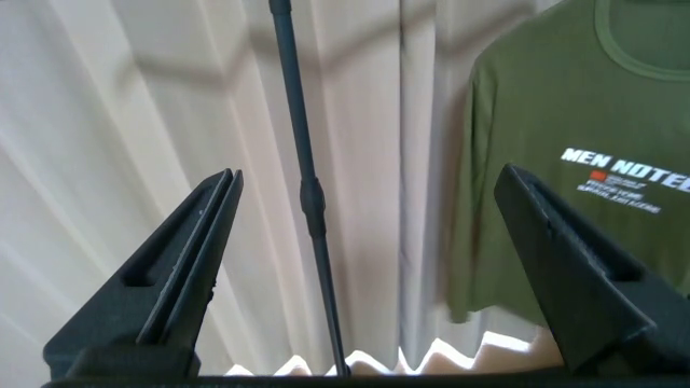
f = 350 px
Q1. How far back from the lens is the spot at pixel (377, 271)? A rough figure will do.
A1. ~85 centimeters.

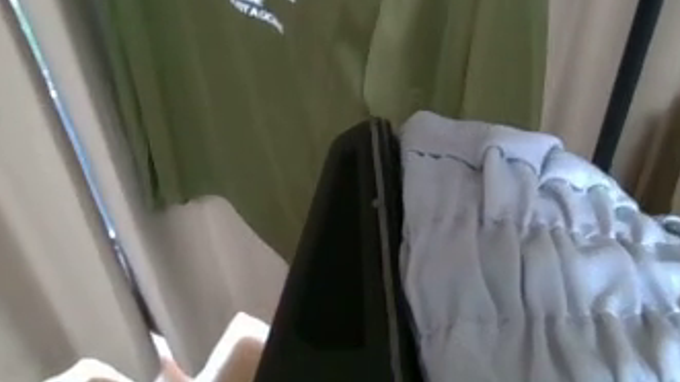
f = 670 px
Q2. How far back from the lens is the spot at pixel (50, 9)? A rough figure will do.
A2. ~61 centimeters.

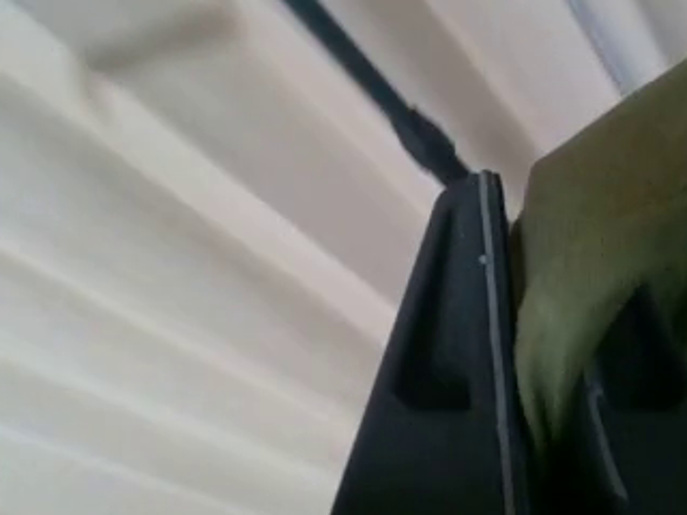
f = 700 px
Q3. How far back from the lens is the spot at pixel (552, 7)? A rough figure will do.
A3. ~65 centimeters.

